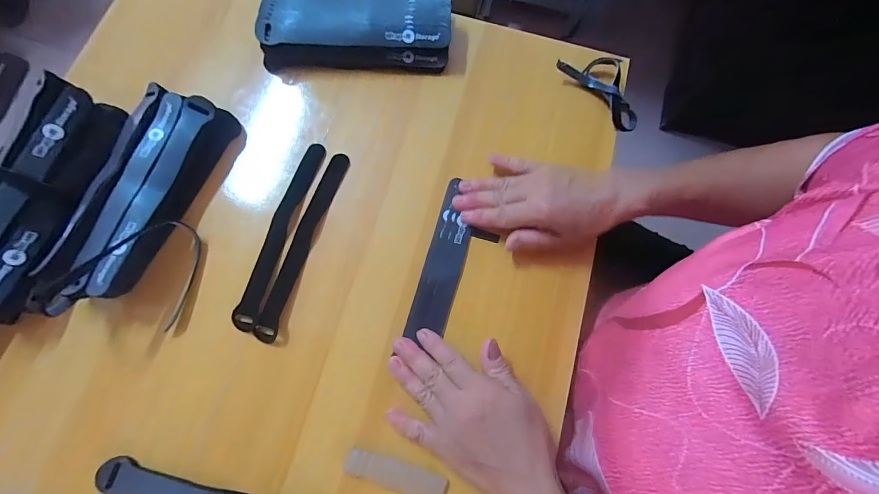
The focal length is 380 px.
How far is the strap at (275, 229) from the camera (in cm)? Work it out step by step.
Edge pixels: (316, 144), (239, 330)
Physical size ≈ 20.0 cm
Apparent size = sqrt((316 - 239)^2 + (330 - 144)^2) = 201 px
Depth = focal length * physical size / apparent size = 380 * 20.0 / 201 = 37.8 cm
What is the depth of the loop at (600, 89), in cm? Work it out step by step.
Edge pixels: (560, 60), (629, 132)
Physical size ≈ 11.0 cm
Apparent size = sqrt((629 - 560)^2 + (132 - 60)^2) = 100 px
Depth = focal length * physical size / apparent size = 380 * 11.0 / 100 = 41.8 cm
